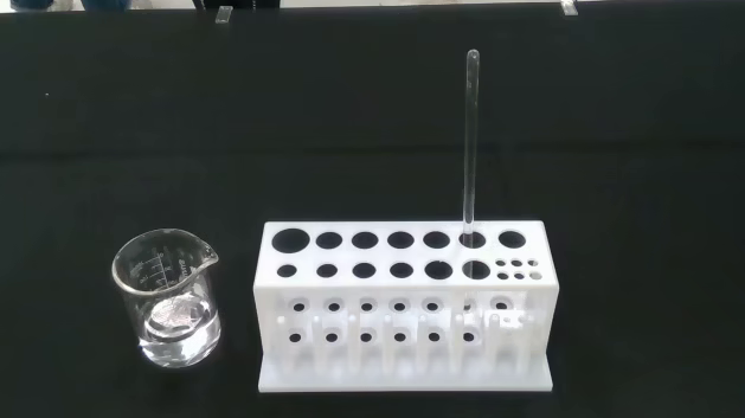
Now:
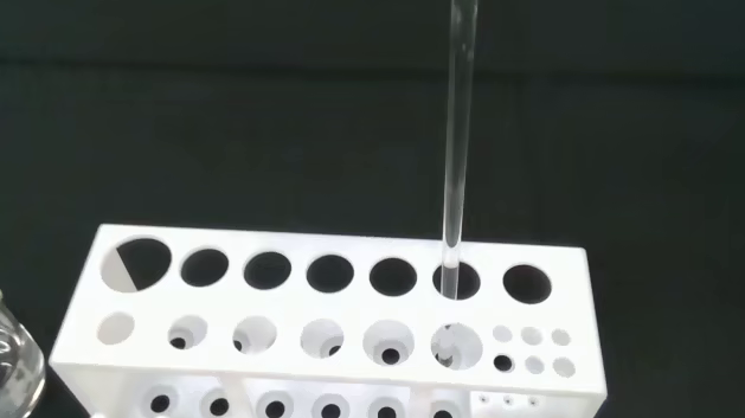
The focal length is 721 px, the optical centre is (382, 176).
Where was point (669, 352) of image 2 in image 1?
[603, 296]
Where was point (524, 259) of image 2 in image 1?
[509, 228]
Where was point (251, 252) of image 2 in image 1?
[354, 232]
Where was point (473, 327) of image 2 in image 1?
[484, 261]
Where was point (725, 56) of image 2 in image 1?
[630, 130]
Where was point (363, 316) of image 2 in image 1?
[422, 258]
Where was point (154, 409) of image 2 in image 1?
[291, 342]
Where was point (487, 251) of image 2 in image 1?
[488, 225]
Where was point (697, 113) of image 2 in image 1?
[613, 164]
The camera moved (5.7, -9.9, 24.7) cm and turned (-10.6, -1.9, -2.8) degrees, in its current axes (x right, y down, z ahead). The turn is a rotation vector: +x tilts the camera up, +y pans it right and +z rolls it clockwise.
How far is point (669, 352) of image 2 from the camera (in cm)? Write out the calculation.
In image 1: (603, 296)
Lens distortion: small
Without the rotation = (603, 296) rotated by (10.6, 1.9, 2.8) degrees = (623, 173)
Shift in y = 173 - 352 = -179 px
Pixels from centre = 173 - 176 = -3 px
Depth = (focal length * move down - pixels from centre * move ahead) / shift = (721 * (-9.9) - (-3) * 24.7) / (-179) = (-7137.9 - (-74.1)) / (-179) = -7063.8 / (-179) = 39.5 cm
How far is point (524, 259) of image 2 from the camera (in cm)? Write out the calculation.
In image 1: (509, 228)
Lens distortion: small
Without the rotation = (509, 228) rotated by (10.6, 1.9, 2.8) degrees = (535, 101)
Shift in y = 101 - 259 = -158 px
Pixels from centre = 101 - 176 = -75 px
Depth = (focal length * move down - pixels from centre * move ahead) / shift = (721 * (-9.9) - (-75) * 24.7) / (-158) = (-7137.9 - (-1852.5)) / (-158) = -5285.4 / (-158) = 33.5 cm
